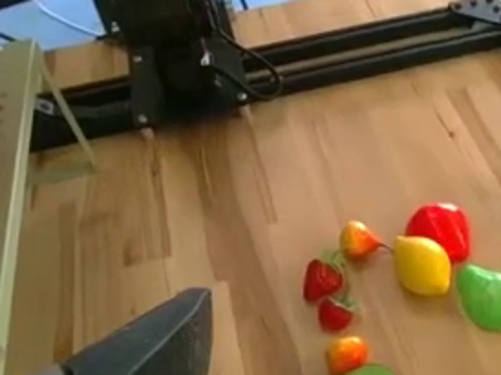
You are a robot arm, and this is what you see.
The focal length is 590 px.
Prompt: If this shot were displayed unmirrored, unlike a selfie preview, is the strawberry near x=322, y=278 on the right or left of the lemon near x=419, y=264?
Response: left

Prompt: Would a leftward swipe starting at the strawberry near x=322, y=278, as seen by the camera, head toward the red pepper near x=439, y=227?
Response: no

Prompt: Would the red pepper near x=439, y=227 sit on the left once the photo is rotated through 180 degrees?
Response: yes

Prompt: Which way should the gripper drift, right or left, to bump into the lemon near x=419, y=264?
Response: right

